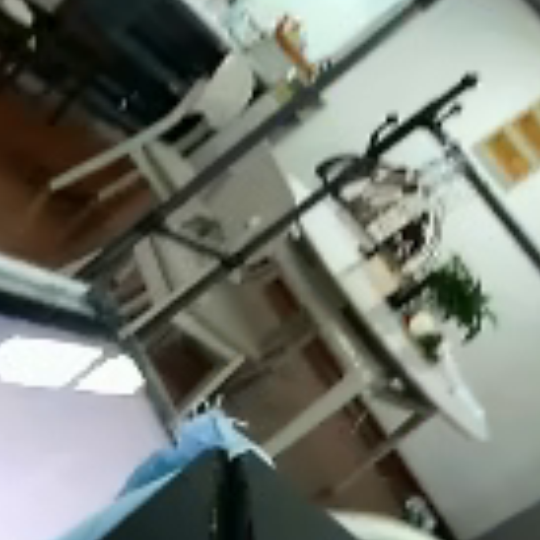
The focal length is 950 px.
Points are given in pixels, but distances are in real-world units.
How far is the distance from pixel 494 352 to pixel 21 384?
3627 mm

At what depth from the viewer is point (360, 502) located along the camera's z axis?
3.66 metres

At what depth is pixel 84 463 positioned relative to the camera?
3.306 ft

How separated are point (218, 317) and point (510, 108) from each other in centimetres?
252.1

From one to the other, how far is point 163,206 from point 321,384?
279.2 cm

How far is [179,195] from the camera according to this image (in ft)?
4.61

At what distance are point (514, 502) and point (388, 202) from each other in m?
1.98

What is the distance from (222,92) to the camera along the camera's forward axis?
10.627ft

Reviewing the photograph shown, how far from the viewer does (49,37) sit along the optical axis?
3.64 metres

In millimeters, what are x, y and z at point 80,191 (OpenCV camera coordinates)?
(-741, -311, 3687)

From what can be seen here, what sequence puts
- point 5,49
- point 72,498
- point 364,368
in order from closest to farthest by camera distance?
point 72,498 < point 364,368 < point 5,49

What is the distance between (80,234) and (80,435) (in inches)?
95.49

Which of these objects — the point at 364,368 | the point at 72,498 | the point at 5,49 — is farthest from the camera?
the point at 5,49

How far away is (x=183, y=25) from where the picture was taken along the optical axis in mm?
3857

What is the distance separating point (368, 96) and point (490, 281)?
3.560 ft

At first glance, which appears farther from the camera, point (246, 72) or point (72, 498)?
point (246, 72)

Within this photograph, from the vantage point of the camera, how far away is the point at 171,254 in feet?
8.45

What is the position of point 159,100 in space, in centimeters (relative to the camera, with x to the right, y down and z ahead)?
(-46.9, -72.0, 404.1)

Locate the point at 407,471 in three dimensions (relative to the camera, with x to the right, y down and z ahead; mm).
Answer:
(643, 940, 4436)

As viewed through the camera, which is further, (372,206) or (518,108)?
(518,108)

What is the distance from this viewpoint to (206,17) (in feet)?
12.79

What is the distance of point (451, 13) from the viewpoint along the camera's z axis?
4663 millimetres
